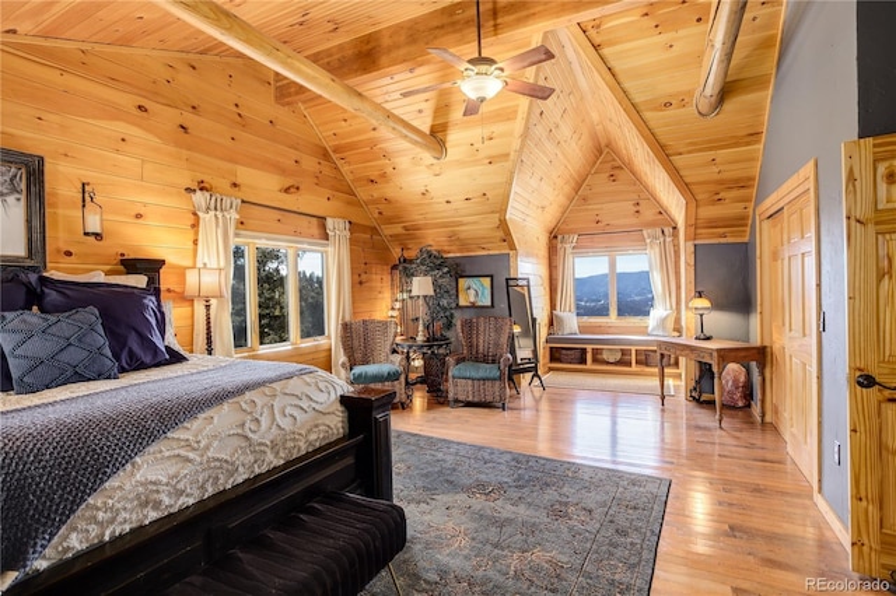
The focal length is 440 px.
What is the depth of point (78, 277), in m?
2.840
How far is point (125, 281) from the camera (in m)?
3.172
